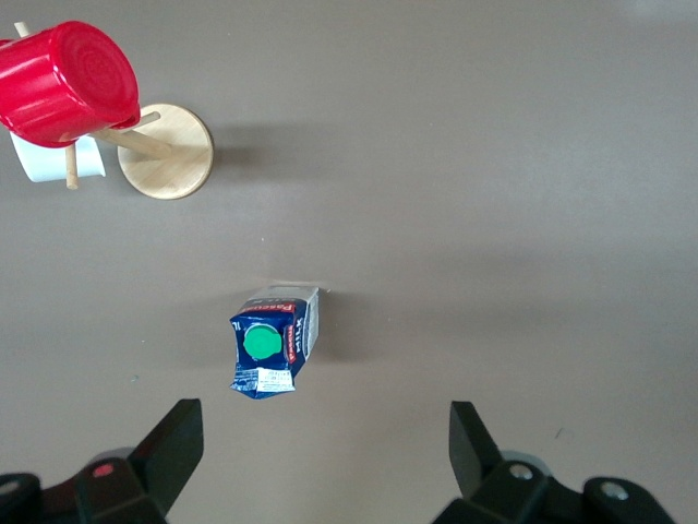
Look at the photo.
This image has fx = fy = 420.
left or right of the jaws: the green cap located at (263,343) left
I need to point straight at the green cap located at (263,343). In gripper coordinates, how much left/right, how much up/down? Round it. left 7 centimeters, down 3 centimeters
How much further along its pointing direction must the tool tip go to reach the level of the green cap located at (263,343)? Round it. 23 centimeters
